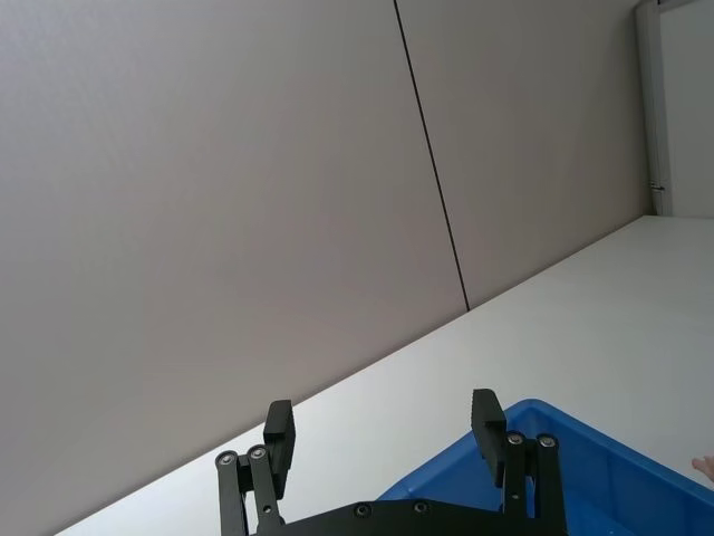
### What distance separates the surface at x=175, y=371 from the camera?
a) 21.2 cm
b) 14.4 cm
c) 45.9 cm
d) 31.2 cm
c) 45.9 cm

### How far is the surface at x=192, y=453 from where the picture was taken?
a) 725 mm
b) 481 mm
b) 481 mm

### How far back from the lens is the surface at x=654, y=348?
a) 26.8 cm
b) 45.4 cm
b) 45.4 cm

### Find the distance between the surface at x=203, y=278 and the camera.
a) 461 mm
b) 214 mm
a) 461 mm

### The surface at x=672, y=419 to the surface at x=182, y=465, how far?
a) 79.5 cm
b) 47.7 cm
b) 47.7 cm

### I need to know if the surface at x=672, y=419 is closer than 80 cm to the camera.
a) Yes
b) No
a) Yes

